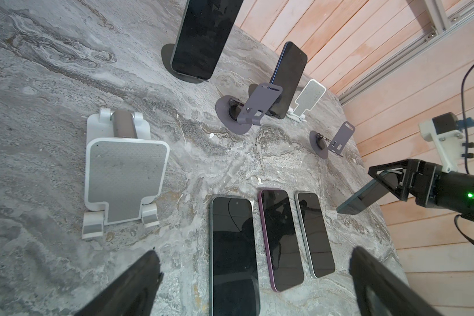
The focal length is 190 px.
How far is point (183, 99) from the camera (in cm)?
33.3
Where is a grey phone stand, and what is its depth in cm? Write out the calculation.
Pixel: (239, 122)
Opposite edges: (220, 119), (274, 101)
Apparent size = √((274 - 220)² + (119 - 101)²) = 57 px
Actual size ≈ 10.7 cm
Depth = focal length · actual size / apparent size = 190 · 10.7 / 57 = 35.7 cm
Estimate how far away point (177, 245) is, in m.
0.24
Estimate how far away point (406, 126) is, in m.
0.70
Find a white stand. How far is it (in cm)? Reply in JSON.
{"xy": [126, 164], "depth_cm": 18.0}
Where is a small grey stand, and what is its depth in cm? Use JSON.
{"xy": [195, 80], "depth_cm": 36.5}
